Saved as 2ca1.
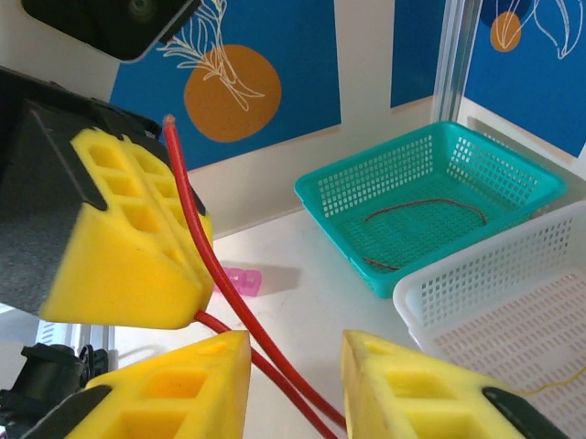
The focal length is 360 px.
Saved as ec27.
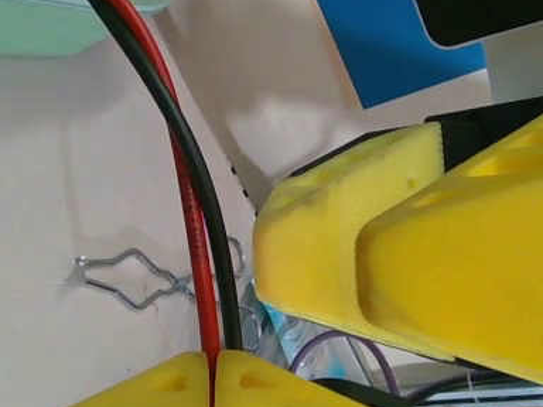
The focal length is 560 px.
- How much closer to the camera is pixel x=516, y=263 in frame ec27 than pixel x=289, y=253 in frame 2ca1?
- 56.5cm
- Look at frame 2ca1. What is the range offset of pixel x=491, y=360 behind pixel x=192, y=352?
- 37.7cm
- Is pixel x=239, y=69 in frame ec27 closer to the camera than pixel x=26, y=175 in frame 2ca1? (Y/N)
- N
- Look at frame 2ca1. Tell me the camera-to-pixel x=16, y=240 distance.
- 9.6cm
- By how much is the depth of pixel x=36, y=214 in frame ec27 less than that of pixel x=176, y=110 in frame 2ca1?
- 24.2cm
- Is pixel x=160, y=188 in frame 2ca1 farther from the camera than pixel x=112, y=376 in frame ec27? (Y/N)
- N
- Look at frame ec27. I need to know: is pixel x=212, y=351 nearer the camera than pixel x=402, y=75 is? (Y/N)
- Y
